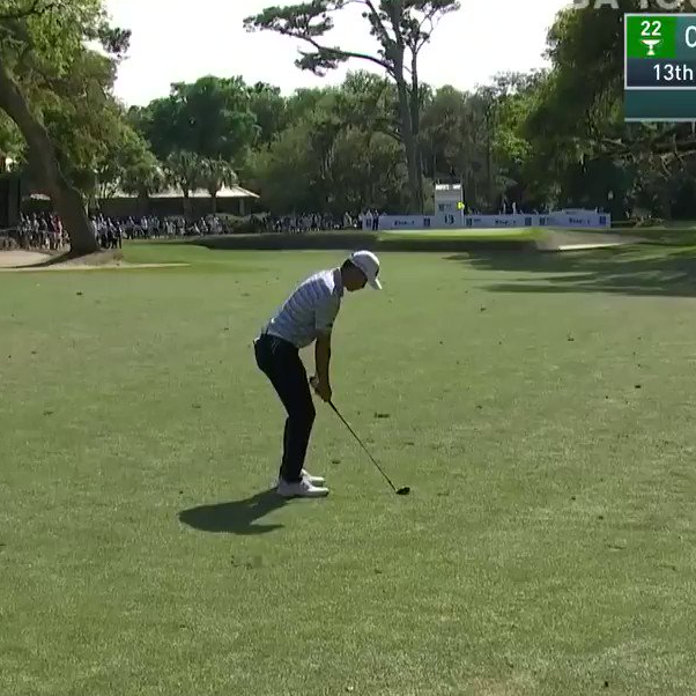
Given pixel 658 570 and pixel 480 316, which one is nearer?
pixel 658 570

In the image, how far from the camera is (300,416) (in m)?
8.75

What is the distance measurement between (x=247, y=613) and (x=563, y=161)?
50.0m

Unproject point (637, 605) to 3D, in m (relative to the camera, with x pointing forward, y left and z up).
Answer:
(6.33, -1.35, -1.19)

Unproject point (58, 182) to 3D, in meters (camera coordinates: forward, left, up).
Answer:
(45.34, 9.56, 5.48)

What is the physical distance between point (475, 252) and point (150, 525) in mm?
48622

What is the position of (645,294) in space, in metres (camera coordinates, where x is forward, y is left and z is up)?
(29.09, -6.33, 1.14)

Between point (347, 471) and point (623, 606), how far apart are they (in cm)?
361

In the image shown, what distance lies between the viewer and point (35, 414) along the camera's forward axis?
1214 centimetres

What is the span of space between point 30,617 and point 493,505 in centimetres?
330

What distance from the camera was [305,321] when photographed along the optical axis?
8.61 m

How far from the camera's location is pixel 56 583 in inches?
267

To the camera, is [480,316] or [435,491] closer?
[435,491]

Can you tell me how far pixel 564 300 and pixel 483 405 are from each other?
14718mm

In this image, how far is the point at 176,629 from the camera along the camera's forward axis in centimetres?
602

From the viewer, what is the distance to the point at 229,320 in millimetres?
21754

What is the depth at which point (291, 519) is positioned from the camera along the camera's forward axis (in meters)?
8.16

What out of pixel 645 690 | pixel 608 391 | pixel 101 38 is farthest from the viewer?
pixel 101 38

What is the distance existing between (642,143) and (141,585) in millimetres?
51380

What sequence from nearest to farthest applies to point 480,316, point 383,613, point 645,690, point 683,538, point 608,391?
point 645,690
point 383,613
point 683,538
point 608,391
point 480,316

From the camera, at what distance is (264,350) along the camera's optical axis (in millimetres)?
8730

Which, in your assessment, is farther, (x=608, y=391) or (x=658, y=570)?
(x=608, y=391)

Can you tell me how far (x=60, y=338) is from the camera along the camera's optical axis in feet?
61.7
